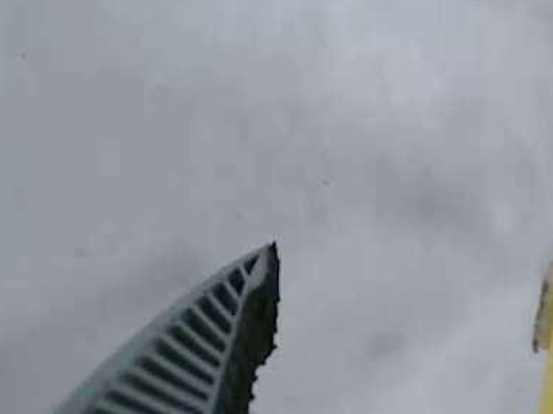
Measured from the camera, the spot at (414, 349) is 15 centimeters away.
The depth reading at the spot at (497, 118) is 14 centimeters.
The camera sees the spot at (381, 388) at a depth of 15 centimeters.
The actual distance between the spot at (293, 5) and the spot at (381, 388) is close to 9 centimeters.
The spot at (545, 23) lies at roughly 14 centimeters from the camera.
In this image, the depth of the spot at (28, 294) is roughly 16 centimeters.
